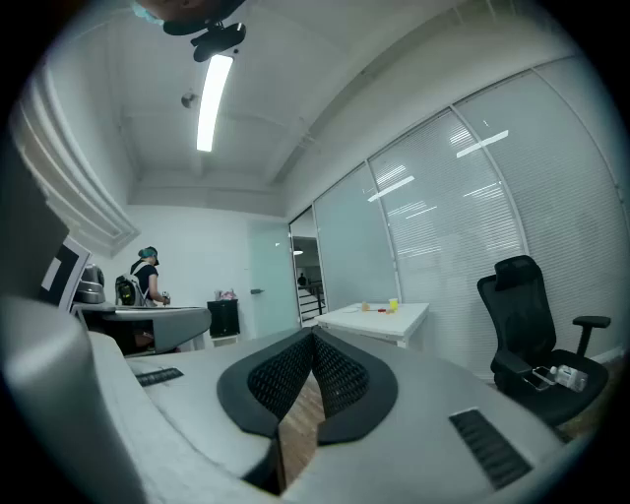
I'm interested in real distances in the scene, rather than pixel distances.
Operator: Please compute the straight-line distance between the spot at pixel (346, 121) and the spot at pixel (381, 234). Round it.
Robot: approx. 6 feet
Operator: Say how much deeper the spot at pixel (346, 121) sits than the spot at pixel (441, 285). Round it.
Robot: approx. 3 feet
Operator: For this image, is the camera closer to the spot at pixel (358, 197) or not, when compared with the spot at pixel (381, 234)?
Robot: nope
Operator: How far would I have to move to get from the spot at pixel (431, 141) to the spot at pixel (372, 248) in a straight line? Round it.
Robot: approx. 4 feet
